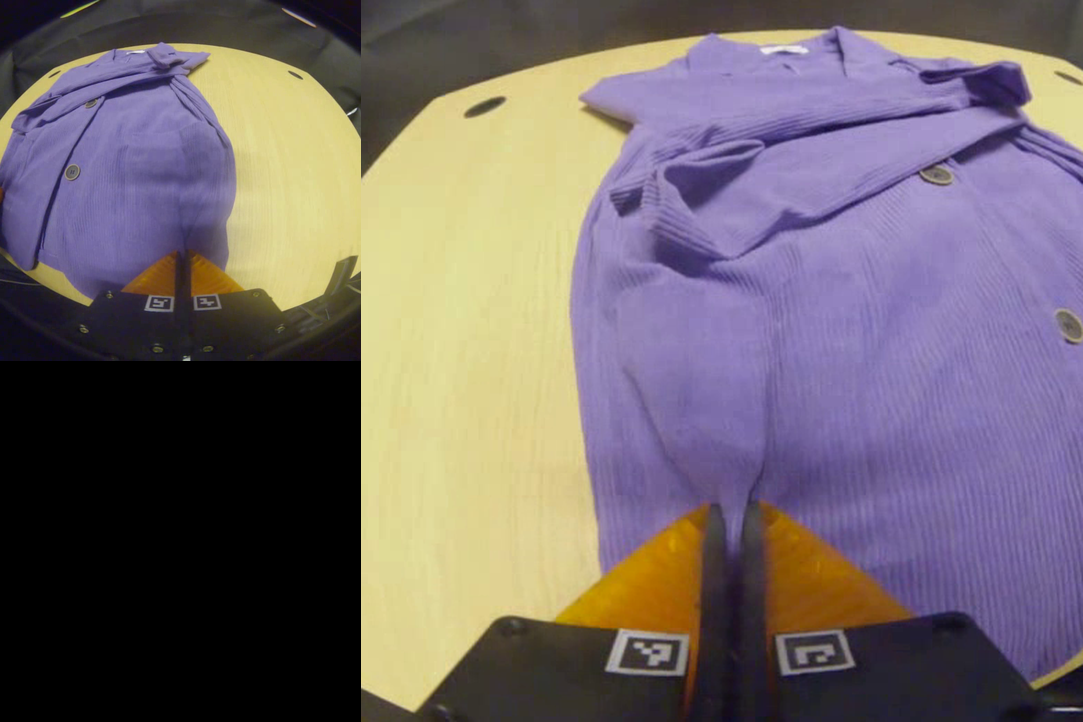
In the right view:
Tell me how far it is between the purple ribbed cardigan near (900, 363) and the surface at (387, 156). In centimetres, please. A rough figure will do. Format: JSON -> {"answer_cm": 62}
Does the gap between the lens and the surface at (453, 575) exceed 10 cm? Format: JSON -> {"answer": true}
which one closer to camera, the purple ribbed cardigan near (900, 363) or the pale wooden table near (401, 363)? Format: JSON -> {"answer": "purple ribbed cardigan"}
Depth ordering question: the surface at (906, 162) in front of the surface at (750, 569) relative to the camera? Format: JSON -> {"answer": false}
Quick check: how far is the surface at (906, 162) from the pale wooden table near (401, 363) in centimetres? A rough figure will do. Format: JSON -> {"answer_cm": 35}
